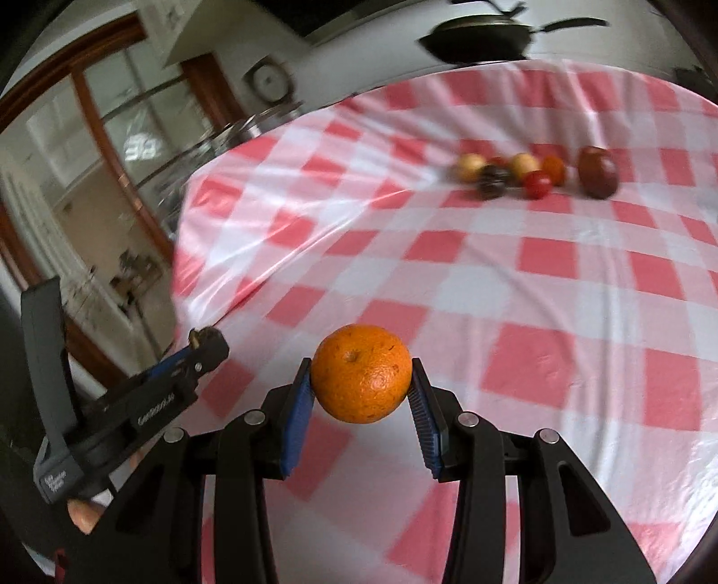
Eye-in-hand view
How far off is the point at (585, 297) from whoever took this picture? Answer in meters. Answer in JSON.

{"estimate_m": 0.158}

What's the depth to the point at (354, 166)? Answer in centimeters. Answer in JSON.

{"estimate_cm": 38.3}

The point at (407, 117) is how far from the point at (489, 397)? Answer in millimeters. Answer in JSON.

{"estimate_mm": 421}

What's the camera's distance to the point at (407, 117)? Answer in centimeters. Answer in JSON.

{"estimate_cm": 37.6}

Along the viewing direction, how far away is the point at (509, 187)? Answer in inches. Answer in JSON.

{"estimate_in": 12.4}

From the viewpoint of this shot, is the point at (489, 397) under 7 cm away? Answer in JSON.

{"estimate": false}

